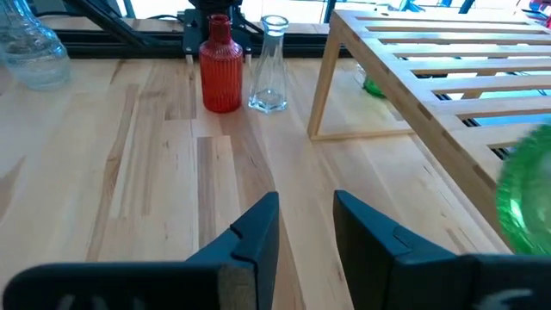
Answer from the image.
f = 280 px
Operator question: how far should I jog the arm left/right and up/down to center on the red vase? Round it. Answer in a sentence.

Move the gripper 4 inches left and 2 inches up.

Would the hand remain short of the red vase following a 5.1 inches forward move along its axis?

yes

